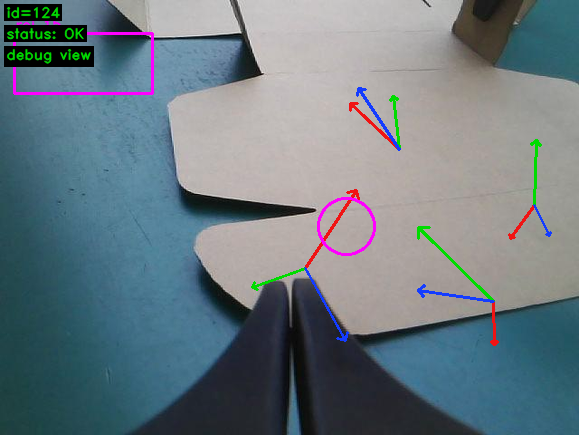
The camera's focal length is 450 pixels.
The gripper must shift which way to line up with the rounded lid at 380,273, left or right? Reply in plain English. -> To bring the tool in line with the rounded lid at 380,273, nudge it right.
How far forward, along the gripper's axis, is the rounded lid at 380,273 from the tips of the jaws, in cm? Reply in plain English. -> The approach-axis offset between the TCP and the rounded lid at 380,273 is 17.8 centimeters.
